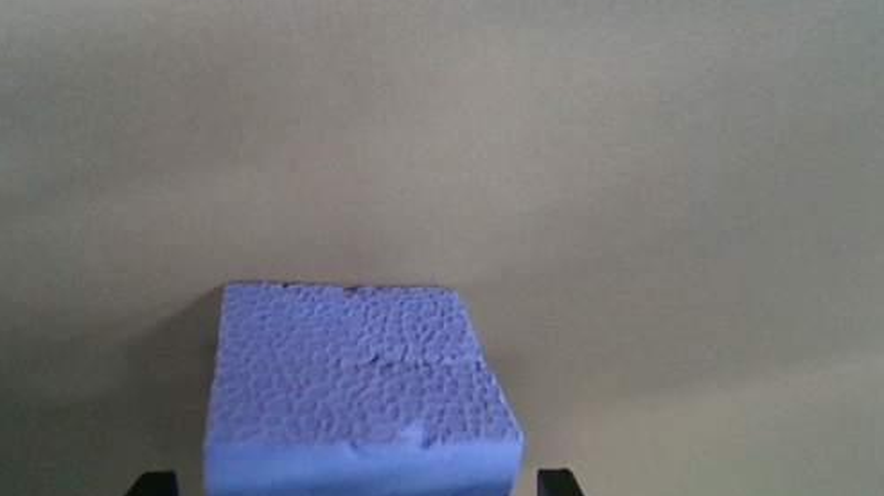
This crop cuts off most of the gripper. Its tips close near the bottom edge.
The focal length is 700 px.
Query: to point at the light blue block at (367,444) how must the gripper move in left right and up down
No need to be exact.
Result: 4 millimetres to the right / 26 millimetres up
